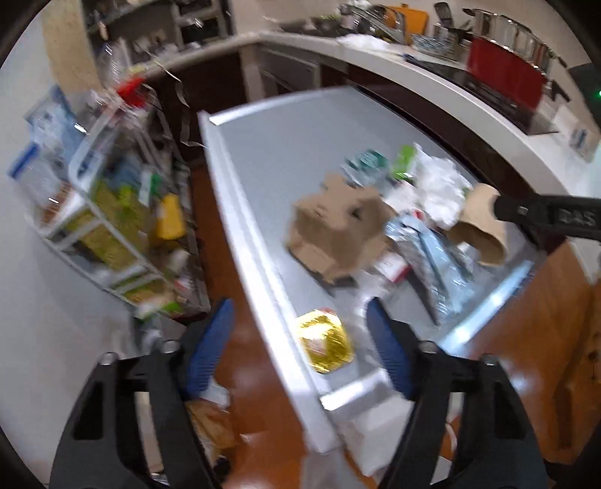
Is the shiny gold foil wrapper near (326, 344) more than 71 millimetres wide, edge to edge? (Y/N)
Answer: N
